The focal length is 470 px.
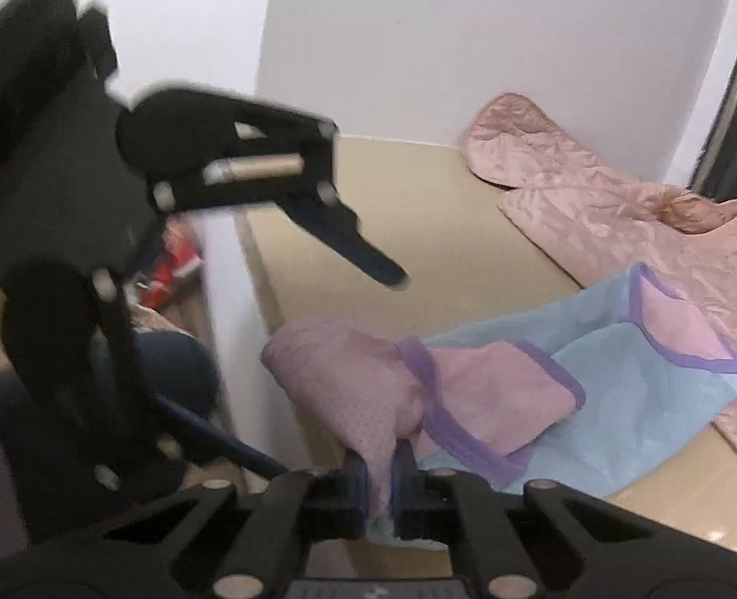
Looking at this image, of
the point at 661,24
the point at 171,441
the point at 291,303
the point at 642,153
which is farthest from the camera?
the point at 642,153

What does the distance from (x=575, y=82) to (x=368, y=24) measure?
370 millimetres

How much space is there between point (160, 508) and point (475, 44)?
65.6cm

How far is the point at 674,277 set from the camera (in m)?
0.434

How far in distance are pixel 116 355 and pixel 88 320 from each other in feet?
0.051

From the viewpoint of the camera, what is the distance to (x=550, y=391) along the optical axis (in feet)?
0.702

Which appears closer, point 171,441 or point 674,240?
point 171,441

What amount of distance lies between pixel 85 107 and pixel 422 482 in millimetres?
161

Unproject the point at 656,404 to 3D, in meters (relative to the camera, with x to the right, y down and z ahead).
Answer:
(0.176, 0.061, 0.240)

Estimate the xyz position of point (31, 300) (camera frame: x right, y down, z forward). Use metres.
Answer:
(-0.112, -0.002, 0.126)

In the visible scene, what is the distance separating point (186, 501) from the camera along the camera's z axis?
78 millimetres

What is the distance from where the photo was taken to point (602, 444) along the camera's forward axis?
0.216 metres

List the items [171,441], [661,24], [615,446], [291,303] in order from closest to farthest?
[171,441] → [615,446] → [291,303] → [661,24]

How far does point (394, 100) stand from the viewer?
0.583 metres

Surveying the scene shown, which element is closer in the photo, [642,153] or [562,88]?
[562,88]

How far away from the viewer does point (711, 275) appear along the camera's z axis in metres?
0.484

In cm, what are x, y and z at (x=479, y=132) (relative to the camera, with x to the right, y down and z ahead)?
(16.0, -24.6, 64.0)

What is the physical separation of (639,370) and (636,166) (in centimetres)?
76.7

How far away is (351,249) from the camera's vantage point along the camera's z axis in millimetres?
192

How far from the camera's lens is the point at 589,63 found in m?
0.640

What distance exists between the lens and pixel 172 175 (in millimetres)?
144

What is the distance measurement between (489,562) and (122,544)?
0.186ft
